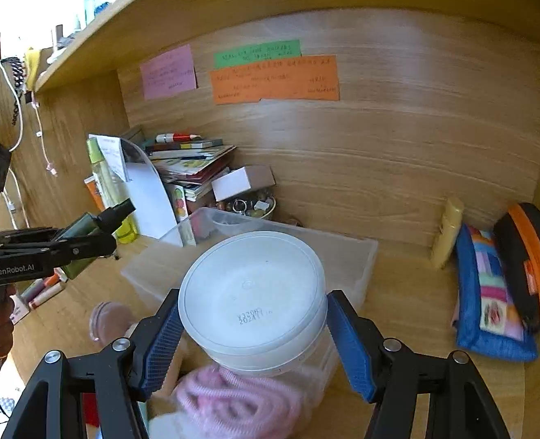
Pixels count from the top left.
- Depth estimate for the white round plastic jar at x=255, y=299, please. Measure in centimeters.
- 9.7 centimeters
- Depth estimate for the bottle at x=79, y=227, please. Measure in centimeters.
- 17.5 centimeters
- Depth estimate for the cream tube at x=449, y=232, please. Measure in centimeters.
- 27.1 centimeters
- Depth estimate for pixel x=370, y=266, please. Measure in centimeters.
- 23.0 centimeters
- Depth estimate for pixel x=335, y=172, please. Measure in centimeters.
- 36.8 centimeters
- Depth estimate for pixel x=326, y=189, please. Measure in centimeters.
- 38.8 centimeters
